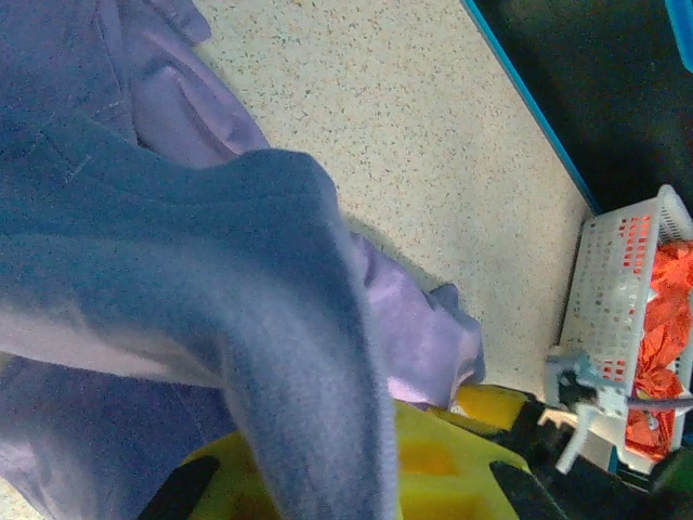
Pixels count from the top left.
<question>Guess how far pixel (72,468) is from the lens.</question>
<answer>about 18.3 cm</answer>
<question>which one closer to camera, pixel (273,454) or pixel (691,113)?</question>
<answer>pixel (273,454)</answer>
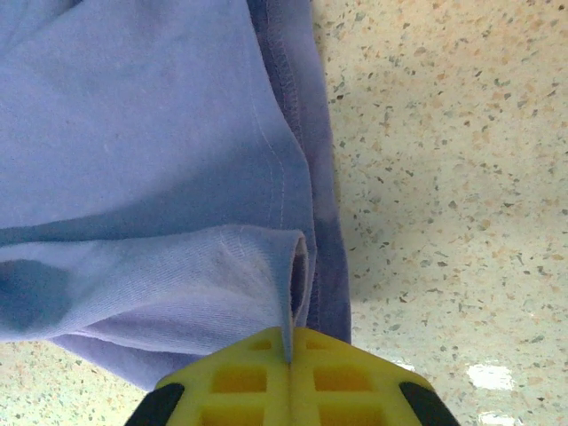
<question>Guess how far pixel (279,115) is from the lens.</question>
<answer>about 14.7 cm</answer>
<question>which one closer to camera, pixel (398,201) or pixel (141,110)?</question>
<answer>pixel (398,201)</answer>
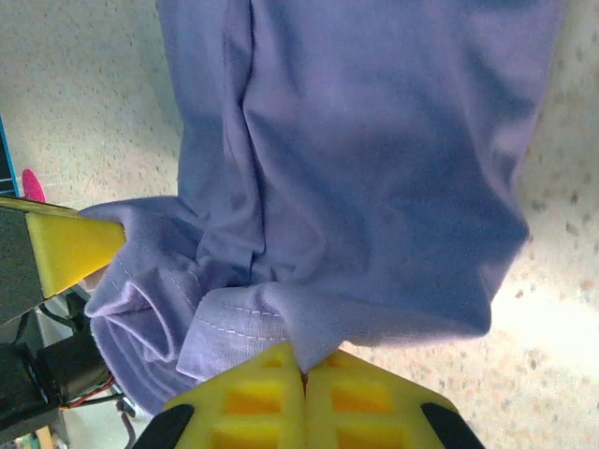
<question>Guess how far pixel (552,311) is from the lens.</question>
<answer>about 12.7 cm</answer>
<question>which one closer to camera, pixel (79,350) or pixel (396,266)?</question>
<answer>pixel (396,266)</answer>
